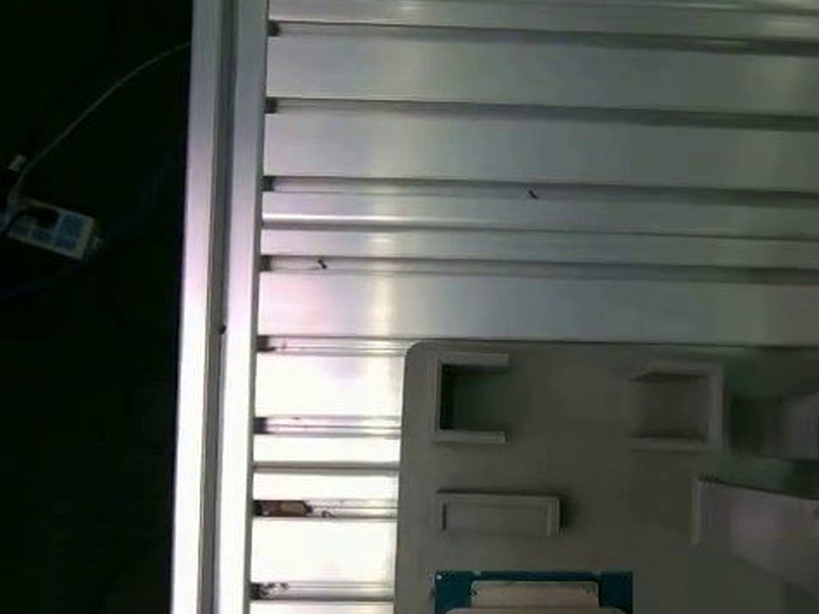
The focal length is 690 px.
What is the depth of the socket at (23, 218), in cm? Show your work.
Physical size ≈ 7.2 cm
Endpoints: (17, 240), (30, 199)
Size in pixels = √((30 − 17)² + (240 − 199)²) = 43 px
Distance from the camera = focal length × physical size / size in pixels = 690 × 7.2 / 43 = 115.5 cm
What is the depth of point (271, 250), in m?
0.34
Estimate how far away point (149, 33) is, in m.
1.17
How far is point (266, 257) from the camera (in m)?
0.34
